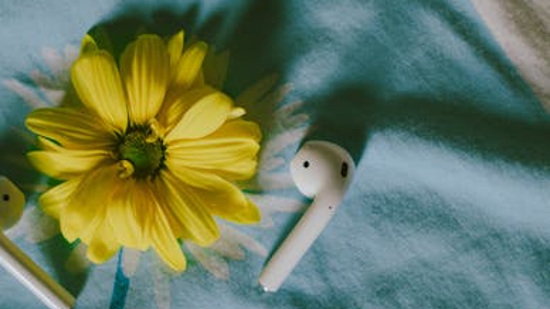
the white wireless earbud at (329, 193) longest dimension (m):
0.040
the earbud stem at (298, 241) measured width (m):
0.006
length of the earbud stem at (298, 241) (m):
0.031
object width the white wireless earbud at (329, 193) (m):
0.015
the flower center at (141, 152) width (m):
0.013
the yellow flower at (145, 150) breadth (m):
0.059
